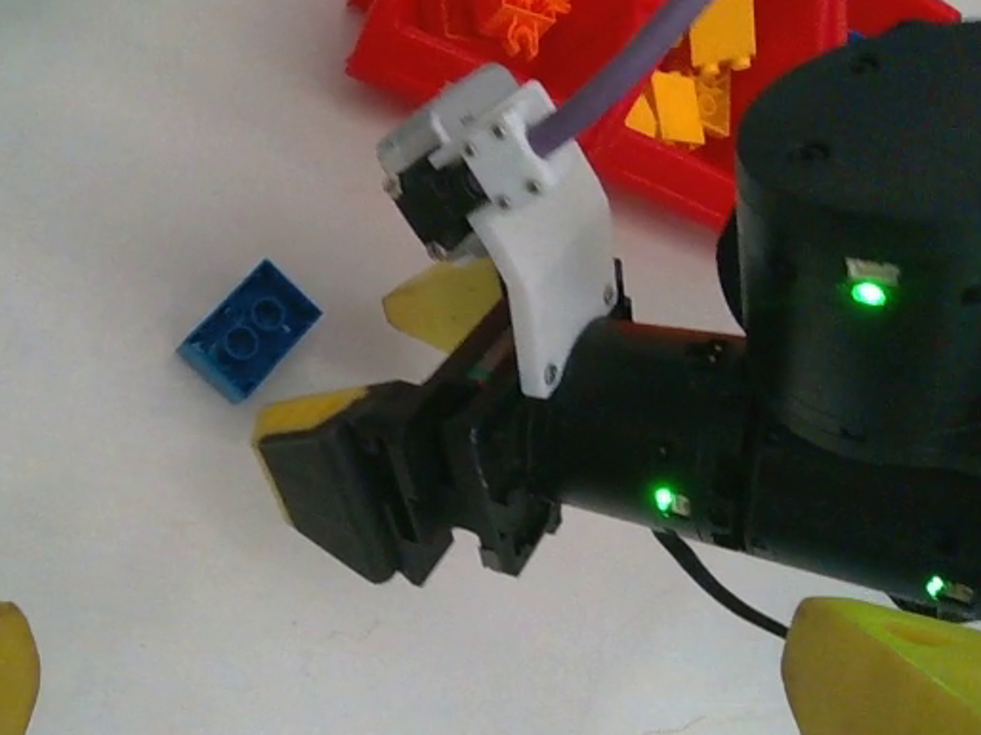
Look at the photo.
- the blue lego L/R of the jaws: left
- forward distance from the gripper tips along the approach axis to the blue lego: 194 millimeters
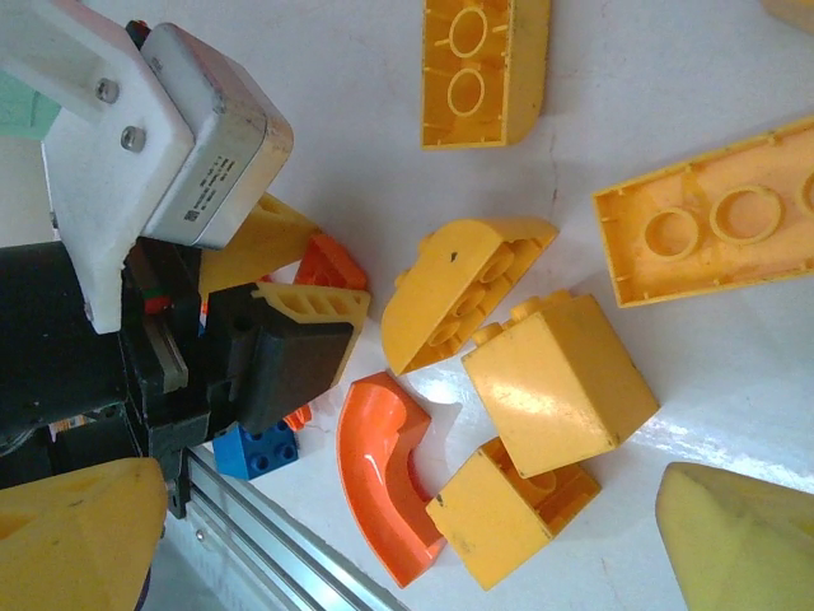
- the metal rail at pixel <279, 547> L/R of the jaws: left
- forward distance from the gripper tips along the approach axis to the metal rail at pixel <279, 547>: 147 millimeters
